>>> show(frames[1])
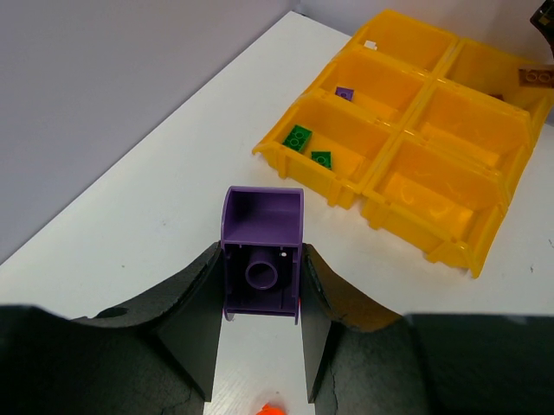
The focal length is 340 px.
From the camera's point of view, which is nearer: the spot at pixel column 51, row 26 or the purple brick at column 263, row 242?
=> The purple brick at column 263, row 242
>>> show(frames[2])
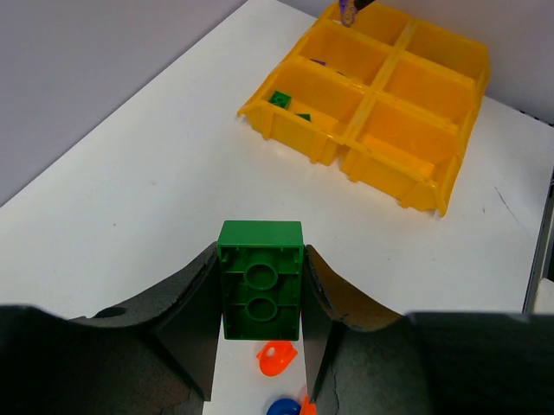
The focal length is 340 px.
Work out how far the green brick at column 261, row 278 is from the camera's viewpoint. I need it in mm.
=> 130 millimeters
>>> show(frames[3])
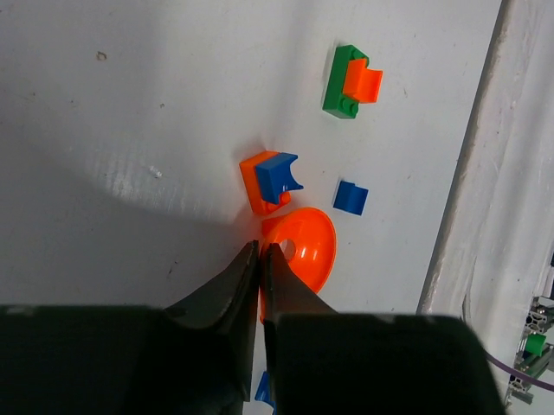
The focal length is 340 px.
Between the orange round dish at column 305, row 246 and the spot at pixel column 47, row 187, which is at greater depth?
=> The orange round dish at column 305, row 246
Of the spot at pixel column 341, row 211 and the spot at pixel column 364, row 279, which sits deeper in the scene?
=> The spot at pixel column 364, row 279
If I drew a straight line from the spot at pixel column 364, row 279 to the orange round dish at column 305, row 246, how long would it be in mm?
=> 89 millimeters
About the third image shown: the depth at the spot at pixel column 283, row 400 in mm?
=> 30 millimeters
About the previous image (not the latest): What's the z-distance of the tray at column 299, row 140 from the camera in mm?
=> 530 millimeters
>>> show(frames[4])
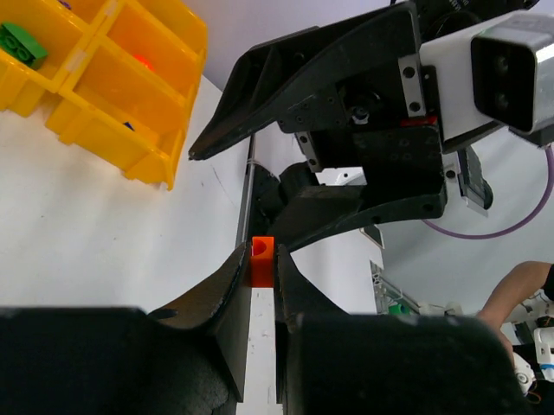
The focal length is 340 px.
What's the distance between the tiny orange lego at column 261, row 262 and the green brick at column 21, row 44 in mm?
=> 450 millimeters
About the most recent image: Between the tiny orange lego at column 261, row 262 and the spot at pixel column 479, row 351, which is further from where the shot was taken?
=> The tiny orange lego at column 261, row 262
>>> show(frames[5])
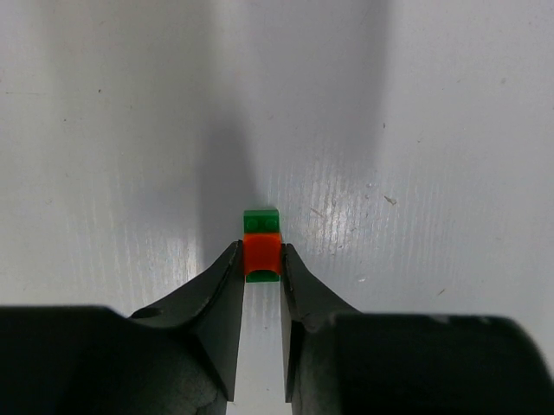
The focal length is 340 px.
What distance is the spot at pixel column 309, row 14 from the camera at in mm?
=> 138 millimeters
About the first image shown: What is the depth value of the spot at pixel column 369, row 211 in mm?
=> 474 millimeters
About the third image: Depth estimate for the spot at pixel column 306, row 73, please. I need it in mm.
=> 156 millimeters
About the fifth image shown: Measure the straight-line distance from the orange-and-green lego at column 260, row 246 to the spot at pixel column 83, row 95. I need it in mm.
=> 97 millimeters
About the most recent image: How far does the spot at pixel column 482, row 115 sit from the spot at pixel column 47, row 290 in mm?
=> 217 millimeters
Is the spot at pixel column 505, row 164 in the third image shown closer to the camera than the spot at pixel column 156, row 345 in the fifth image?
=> No
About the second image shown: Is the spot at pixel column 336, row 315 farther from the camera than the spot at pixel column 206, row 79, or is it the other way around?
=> The spot at pixel column 206, row 79
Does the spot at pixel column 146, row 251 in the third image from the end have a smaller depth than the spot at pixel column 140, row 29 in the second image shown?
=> Yes
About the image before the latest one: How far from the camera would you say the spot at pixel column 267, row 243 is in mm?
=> 144 millimeters
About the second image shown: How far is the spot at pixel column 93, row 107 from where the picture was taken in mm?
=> 522 millimeters
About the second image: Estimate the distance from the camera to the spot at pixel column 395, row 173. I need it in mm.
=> 485 millimeters
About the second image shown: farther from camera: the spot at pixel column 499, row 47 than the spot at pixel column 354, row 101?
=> Yes
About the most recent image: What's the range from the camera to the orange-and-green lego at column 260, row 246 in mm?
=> 145 millimeters
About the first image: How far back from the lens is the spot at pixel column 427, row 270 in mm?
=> 464 millimeters
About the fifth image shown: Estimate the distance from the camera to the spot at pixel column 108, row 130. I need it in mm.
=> 142 millimeters
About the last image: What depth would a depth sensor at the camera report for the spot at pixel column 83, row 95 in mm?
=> 138 millimeters
